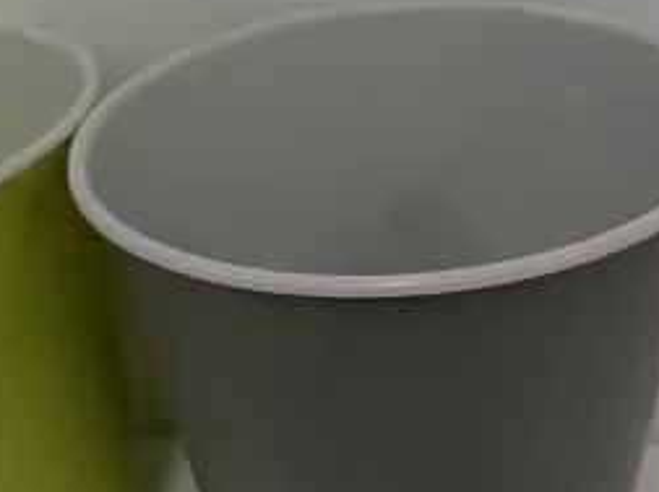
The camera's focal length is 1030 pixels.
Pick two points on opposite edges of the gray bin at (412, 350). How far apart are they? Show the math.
Real size ≈ 17.2 cm
Edges: (126, 278), (648, 422)
Size in pixels = sqrt((648 - 126)^2 + (422 - 278)^2) = 541 px
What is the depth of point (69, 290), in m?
0.37
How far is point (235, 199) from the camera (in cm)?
40.5
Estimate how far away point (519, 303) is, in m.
0.25
